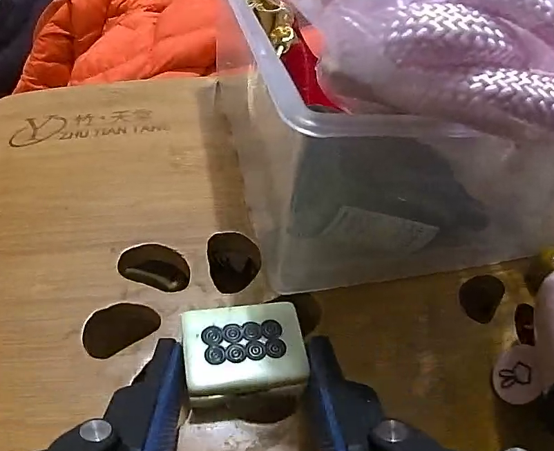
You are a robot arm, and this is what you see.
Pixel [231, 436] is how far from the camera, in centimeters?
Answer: Approx. 10.9 centimeters
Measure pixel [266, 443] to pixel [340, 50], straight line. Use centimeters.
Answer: Approx. 10.1 centimeters
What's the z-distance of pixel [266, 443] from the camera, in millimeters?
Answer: Approx. 109 millimeters
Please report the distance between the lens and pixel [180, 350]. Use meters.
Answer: Approx. 0.112 meters
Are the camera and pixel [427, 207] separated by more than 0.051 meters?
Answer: Yep
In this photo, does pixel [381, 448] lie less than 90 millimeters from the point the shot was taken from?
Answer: Yep
